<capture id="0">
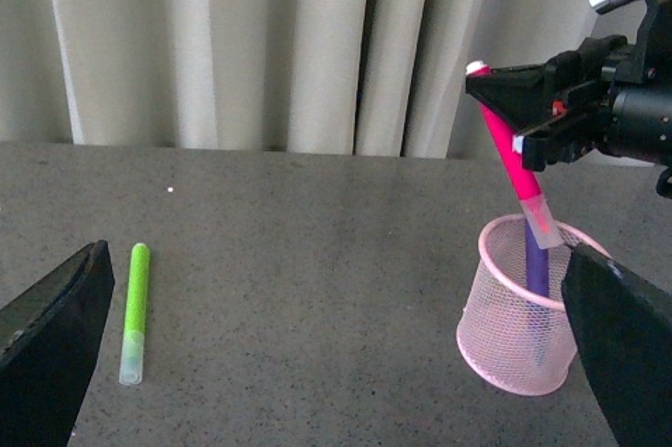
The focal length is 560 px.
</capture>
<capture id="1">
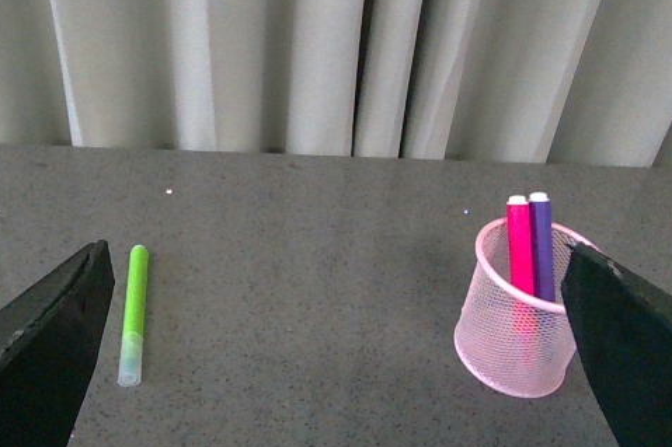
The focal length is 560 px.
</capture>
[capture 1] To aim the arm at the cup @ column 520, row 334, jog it fifteen centimetres to the right and twenty-two centimetres down.
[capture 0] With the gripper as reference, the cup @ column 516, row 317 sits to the right.
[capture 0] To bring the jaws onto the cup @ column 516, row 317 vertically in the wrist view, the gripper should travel twenty-one centimetres down.
